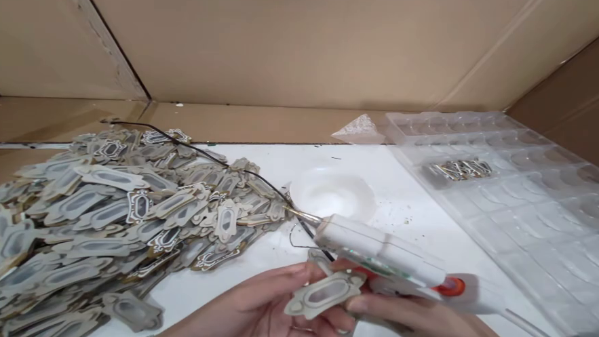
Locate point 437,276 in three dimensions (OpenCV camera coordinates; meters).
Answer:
(0.075, 0.078, 0.109)

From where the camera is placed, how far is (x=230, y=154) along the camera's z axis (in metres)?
0.38

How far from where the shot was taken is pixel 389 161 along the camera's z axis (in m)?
0.41

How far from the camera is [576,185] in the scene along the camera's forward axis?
37.0 cm

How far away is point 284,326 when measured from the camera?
15.7 cm

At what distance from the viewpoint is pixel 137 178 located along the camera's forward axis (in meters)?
0.23

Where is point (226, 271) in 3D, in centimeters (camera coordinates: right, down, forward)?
(-8.2, 15.5, 23.5)

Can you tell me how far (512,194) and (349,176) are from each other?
11.04 inches

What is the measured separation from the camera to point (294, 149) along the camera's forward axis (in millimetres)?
410

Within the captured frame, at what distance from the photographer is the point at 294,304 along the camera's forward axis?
0.13 meters

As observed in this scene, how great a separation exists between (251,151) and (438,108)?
0.52 metres

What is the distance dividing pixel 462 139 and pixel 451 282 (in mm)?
446

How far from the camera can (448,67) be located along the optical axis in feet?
1.57

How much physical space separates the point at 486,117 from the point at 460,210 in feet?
1.26

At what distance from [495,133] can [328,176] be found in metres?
0.42

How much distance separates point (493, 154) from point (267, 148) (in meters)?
0.49

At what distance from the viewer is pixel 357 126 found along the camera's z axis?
45.6cm

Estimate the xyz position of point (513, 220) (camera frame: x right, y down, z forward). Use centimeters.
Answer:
(31.2, 10.1, 29.3)
